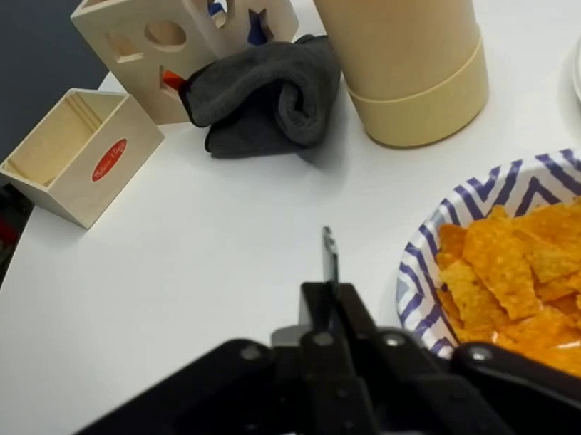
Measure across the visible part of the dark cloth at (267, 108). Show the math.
Physical size ≈ 9.2 cm
Opposite edges: (249, 49), (282, 153)
Size in the image = √((282 - 249)² + (153 - 49)²) = 109 px
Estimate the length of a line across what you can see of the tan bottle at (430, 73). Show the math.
Physical size ≈ 9.6 cm
Opposite edges: (343, 73), (486, 73)
Size in the image = 486 - 343 = 143 px
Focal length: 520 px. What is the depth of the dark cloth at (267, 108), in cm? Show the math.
Distance = focal length · physical size / size in the image = 520 · 9.2 / 109 = 43.9 cm
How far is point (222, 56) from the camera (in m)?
0.472
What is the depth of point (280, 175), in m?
0.442
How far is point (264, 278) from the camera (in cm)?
38.7
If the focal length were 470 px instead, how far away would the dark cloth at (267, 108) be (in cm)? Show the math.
Distance = focal length · physical size / size in the image = 470 · 9.2 / 109 = 39.7 cm
